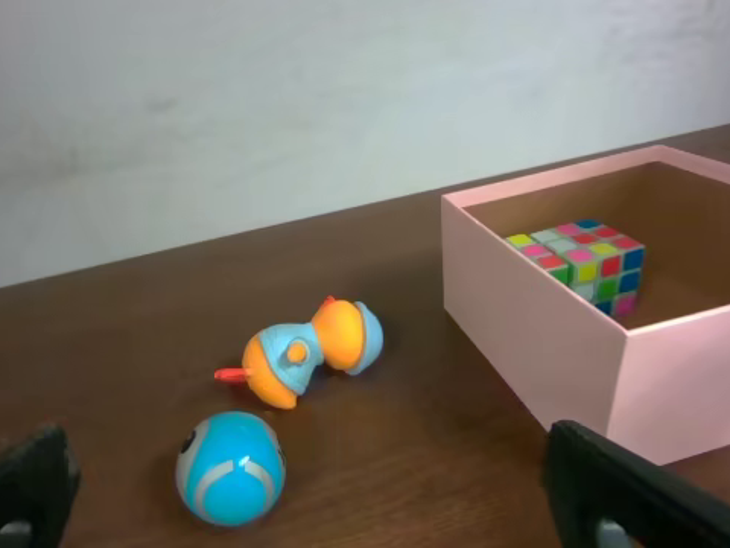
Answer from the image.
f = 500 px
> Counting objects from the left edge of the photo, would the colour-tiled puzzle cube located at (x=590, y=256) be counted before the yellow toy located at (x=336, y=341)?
No
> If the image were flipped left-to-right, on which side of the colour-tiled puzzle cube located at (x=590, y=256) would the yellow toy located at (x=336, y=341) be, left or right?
Right
